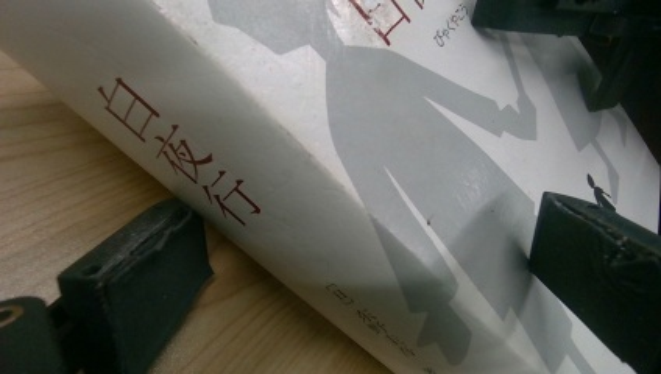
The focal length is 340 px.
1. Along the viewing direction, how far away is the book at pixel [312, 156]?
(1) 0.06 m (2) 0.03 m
(1) 0.06 m
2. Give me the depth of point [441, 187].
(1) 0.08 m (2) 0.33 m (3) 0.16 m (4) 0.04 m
(1) 0.08 m
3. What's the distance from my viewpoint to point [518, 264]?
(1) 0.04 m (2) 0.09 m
(2) 0.09 m
